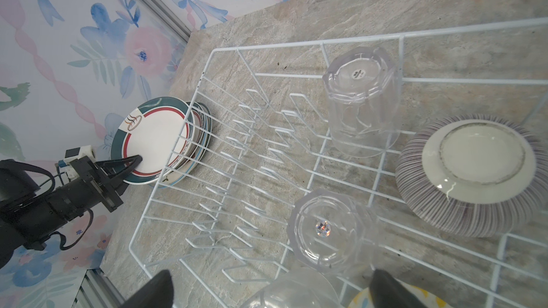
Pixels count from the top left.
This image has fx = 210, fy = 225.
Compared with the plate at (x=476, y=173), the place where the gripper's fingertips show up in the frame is lower.
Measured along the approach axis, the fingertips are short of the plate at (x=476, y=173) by 7.8 centimeters.
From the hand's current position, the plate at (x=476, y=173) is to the right.
